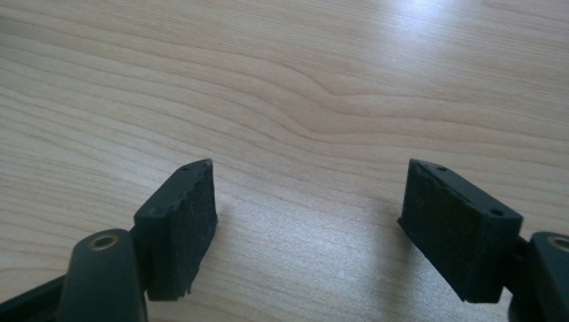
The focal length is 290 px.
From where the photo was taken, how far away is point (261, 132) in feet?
0.43

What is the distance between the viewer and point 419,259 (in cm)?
10.2

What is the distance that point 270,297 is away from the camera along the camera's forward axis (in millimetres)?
95

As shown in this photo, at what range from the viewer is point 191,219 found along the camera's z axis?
7.1 cm

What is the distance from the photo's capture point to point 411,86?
14.5 centimetres

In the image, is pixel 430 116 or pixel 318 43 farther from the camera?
pixel 318 43

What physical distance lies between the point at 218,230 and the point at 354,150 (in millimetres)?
65

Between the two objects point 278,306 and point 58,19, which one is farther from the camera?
point 58,19

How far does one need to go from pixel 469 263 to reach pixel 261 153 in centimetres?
8.3

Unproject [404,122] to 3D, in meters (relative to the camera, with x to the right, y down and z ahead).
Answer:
(0.055, -0.017, 0.134)

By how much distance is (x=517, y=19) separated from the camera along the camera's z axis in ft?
0.57

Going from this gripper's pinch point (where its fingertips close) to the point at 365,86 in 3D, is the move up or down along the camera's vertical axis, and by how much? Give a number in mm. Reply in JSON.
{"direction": "up", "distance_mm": 43}

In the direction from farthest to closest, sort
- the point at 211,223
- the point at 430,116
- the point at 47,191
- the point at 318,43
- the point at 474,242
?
the point at 318,43 > the point at 430,116 > the point at 47,191 > the point at 211,223 > the point at 474,242

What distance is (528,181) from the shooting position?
0.388 feet

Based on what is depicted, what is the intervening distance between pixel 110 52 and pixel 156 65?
2.9 cm

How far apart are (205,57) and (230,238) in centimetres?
10.0

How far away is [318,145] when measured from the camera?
0.415 feet

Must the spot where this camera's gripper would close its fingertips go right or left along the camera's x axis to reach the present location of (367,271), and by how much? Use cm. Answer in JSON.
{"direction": "right", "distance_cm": 1.9}

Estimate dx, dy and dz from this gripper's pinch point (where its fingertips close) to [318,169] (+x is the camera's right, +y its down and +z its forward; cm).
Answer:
(0.5, -0.3, 0.8)

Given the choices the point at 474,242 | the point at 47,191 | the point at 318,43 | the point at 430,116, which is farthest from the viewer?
the point at 318,43

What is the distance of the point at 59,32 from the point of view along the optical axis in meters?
0.17

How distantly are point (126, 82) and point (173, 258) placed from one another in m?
0.12

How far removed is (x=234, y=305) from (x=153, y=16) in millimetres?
168

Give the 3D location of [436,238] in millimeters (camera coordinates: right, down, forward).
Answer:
(41, 21, 77)

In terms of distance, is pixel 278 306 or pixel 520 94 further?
pixel 520 94

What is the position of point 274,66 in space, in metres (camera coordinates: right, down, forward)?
(-0.005, -0.049, 0.152)

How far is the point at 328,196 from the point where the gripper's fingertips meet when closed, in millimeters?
11
